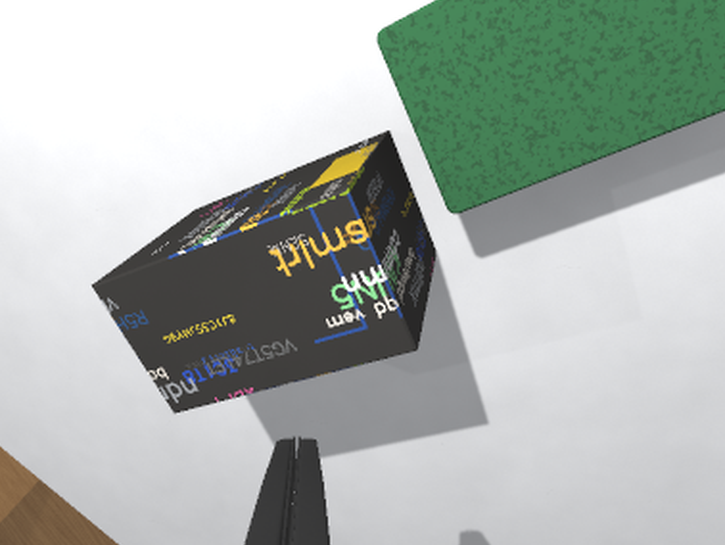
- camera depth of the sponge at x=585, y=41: 184 millimetres
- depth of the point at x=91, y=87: 257 millimetres
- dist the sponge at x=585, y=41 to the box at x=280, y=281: 119 millimetres
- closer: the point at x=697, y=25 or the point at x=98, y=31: the point at x=697, y=25
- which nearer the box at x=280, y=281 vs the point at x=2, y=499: the box at x=280, y=281
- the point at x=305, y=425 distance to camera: 314 millimetres
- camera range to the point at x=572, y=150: 198 millimetres
